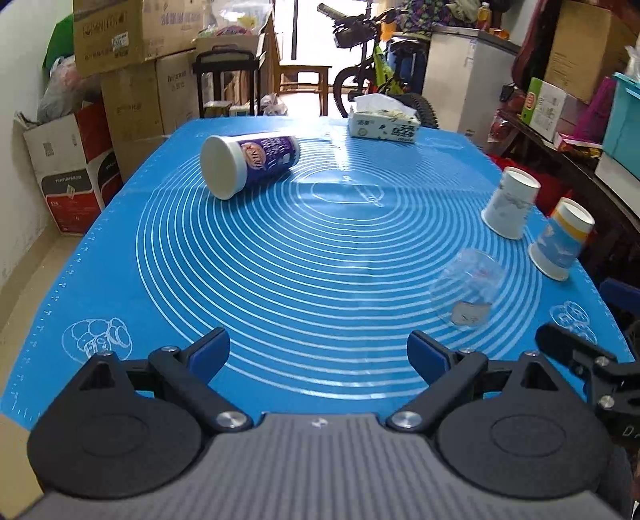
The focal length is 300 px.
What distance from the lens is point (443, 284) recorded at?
11.03 inches

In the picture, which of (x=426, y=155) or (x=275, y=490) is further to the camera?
(x=426, y=155)

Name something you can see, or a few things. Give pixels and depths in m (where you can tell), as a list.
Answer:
- bicycle (372, 76)
- tissue box (382, 124): 0.532 m

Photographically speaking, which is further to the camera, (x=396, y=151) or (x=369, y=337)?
(x=396, y=151)

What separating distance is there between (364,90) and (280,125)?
46.90 inches

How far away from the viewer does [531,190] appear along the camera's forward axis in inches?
11.89

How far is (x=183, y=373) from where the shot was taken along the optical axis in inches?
3.04

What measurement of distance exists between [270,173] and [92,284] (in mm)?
260

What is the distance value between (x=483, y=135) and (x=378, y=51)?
70.0 cm

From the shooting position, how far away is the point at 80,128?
2.191 ft

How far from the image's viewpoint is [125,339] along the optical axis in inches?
8.20

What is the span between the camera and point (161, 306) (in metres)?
0.239

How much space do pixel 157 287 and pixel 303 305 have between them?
142mm

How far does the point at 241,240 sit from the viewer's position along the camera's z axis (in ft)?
1.013

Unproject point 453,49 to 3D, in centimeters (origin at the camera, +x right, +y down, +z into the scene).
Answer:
(74.1, -118.6, 123.5)

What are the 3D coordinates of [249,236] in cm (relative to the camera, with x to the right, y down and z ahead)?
(-7.7, -2.7, 31.4)

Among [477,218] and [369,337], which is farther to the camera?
[477,218]

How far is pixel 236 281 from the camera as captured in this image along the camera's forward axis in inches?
10.55
